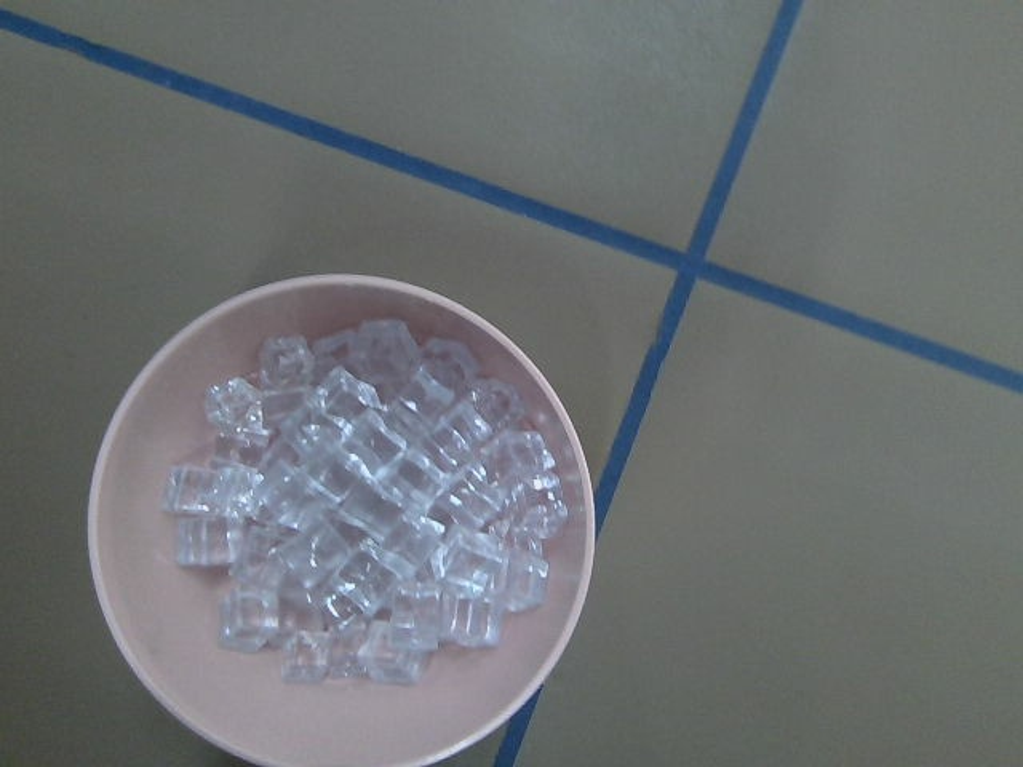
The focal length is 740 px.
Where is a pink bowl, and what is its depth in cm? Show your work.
Pixel: (229, 695)
Edges: (88, 520), (593, 520)
Apparent size = 593 - 88 = 505 px
True size ≈ 20.1 cm
Depth = focal length × true size / apparent size = 740 × 20.1 / 505 = 29.5 cm
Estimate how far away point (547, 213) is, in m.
0.384
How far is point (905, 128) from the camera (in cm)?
38.0
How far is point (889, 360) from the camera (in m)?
0.383
